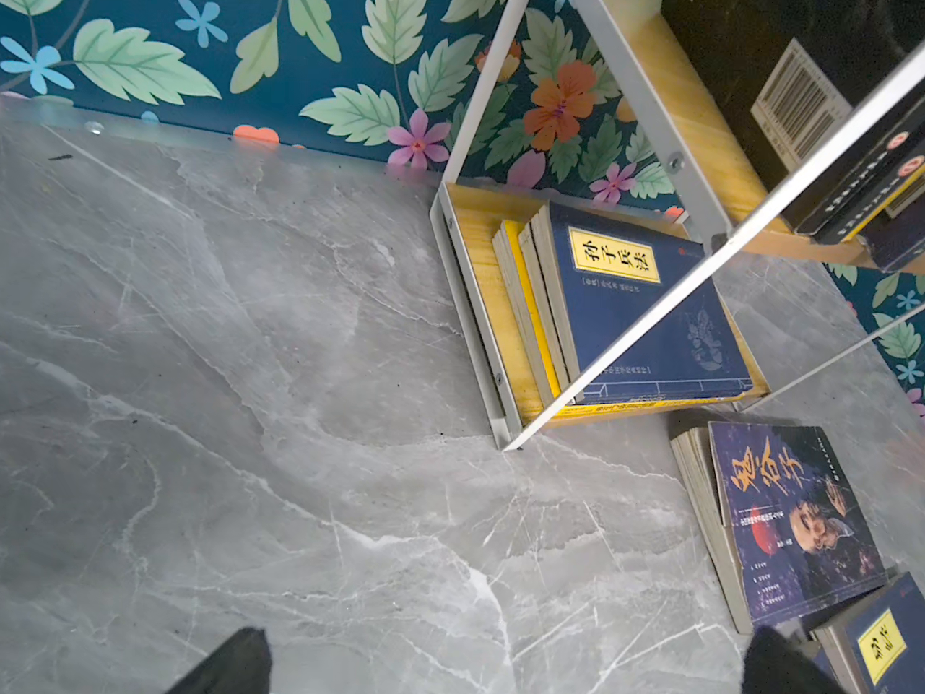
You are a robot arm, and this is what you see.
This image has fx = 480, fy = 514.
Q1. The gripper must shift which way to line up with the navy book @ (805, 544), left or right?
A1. right

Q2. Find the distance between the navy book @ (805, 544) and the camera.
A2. 42.7 cm

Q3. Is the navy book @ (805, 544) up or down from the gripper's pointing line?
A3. down

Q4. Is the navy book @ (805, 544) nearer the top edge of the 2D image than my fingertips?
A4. yes

